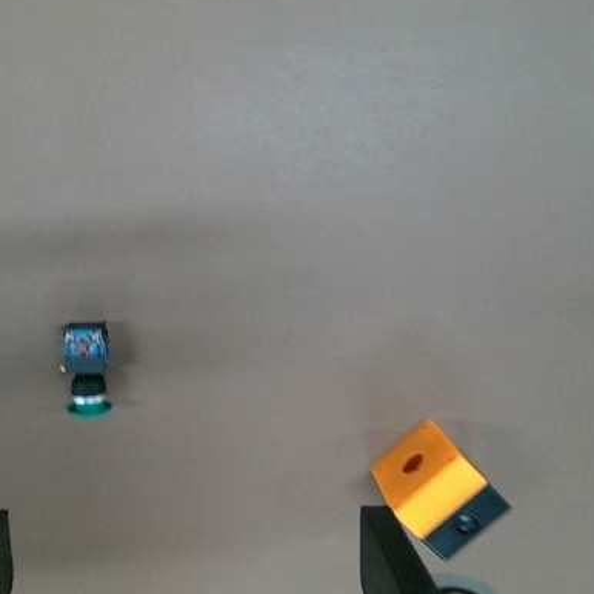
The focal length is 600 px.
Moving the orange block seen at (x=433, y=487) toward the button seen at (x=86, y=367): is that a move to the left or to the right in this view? left
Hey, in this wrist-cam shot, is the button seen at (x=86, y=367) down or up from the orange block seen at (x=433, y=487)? up
